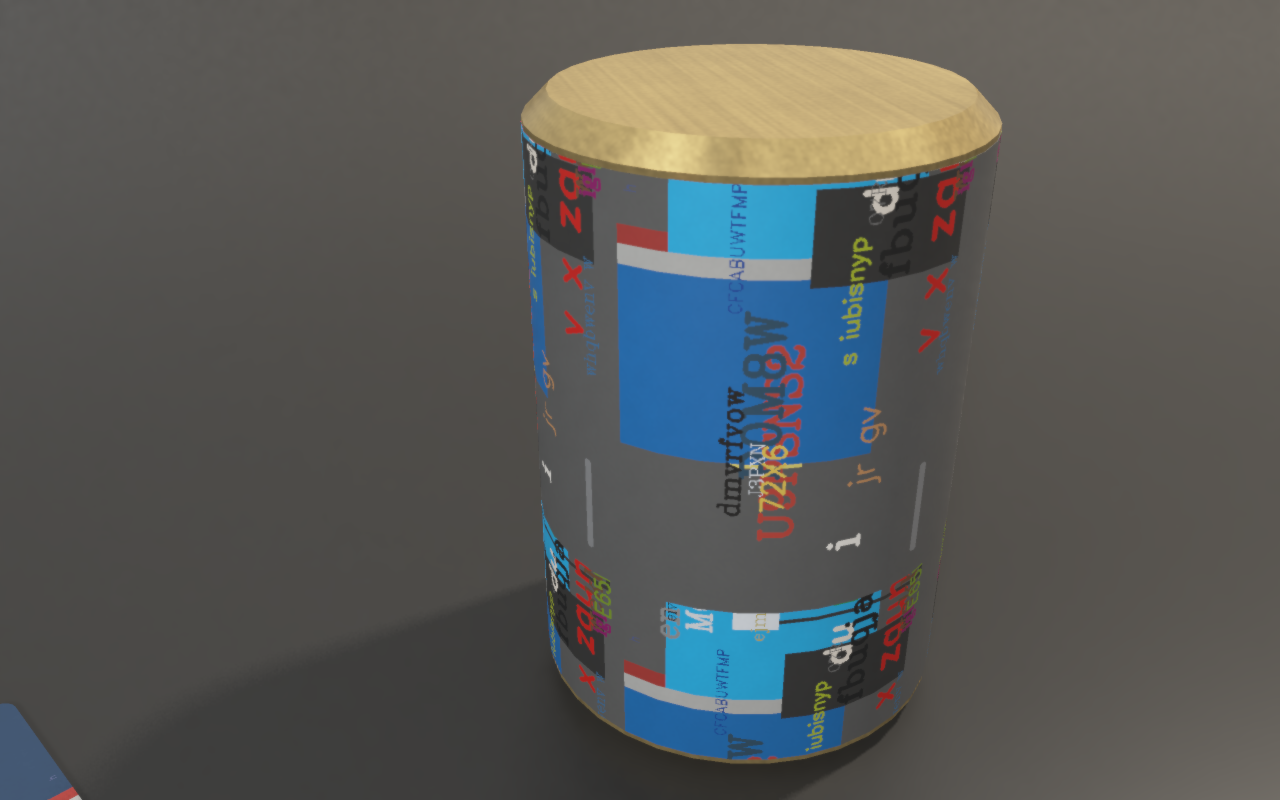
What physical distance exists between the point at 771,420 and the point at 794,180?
0.035 meters

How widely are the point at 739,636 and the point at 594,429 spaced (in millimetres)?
41

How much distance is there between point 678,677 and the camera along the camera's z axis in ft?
0.613

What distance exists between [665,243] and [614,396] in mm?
27

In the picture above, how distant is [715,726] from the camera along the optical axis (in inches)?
7.47

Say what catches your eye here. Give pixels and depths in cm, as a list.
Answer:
- can (750, 381): 15.9 cm

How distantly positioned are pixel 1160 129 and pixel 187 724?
0.548 metres

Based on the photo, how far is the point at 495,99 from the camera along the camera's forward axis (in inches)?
25.56

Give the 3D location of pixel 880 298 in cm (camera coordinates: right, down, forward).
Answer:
(3.3, -1.4, 15.6)

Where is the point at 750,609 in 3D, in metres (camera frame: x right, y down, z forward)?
(0.017, 0.033, 0.178)

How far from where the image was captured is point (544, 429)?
0.191 m

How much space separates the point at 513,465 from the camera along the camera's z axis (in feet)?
0.946

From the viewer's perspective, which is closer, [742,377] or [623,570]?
[742,377]

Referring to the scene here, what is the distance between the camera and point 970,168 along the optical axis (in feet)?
0.516

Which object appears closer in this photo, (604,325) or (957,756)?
(604,325)

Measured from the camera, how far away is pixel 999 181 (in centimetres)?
50.2

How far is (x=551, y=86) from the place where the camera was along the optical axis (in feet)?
0.575

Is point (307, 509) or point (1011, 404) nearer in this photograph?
point (307, 509)
